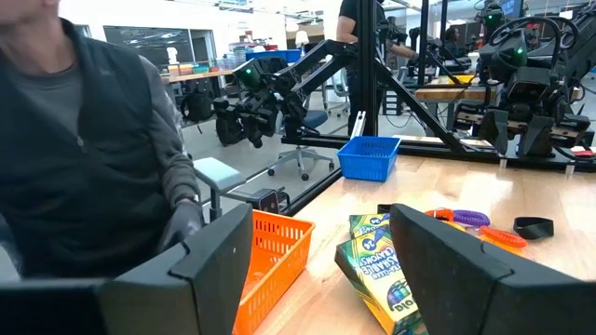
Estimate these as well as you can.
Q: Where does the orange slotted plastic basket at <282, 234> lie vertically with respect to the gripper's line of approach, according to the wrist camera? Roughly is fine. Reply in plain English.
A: Target offset 17 cm down.
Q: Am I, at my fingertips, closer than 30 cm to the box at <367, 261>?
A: yep
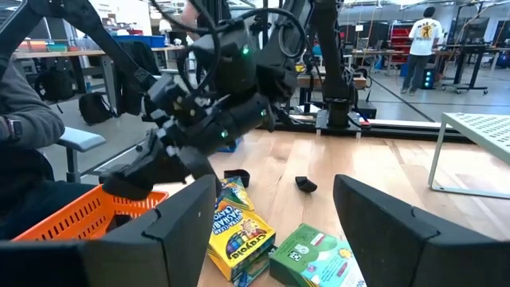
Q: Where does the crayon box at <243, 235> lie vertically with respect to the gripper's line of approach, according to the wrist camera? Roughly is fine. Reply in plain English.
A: Target offset 15 cm down.
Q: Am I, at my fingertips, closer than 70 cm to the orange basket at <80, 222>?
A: yep
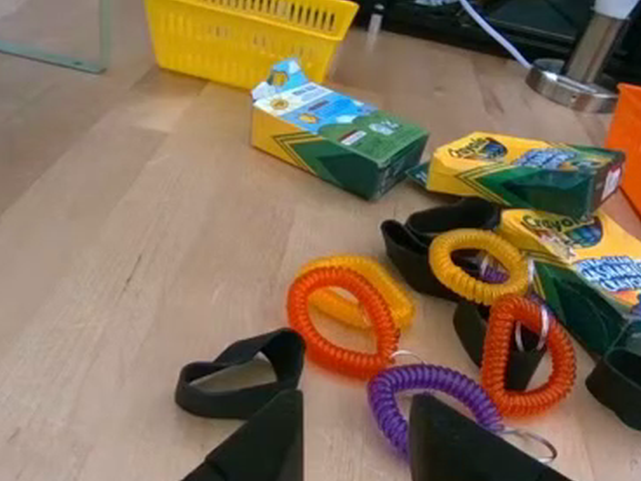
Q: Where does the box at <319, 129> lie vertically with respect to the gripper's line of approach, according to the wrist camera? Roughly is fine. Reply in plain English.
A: Target offset 4 cm up.
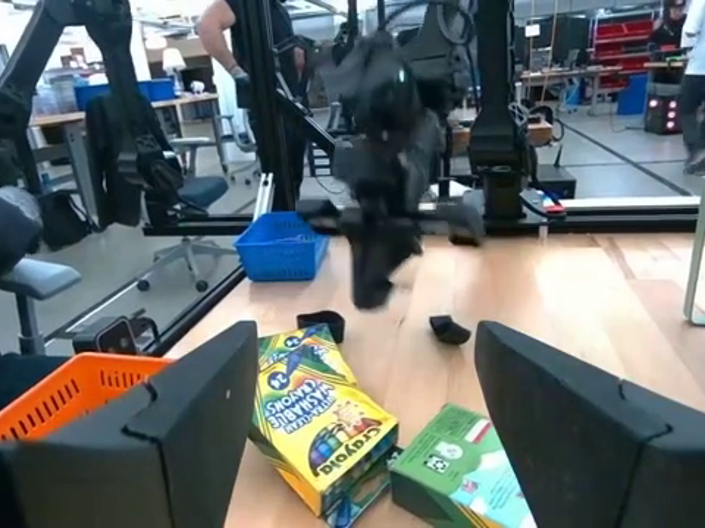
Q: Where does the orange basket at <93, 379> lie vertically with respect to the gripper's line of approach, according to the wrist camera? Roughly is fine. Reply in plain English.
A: Target offset 15 cm down.
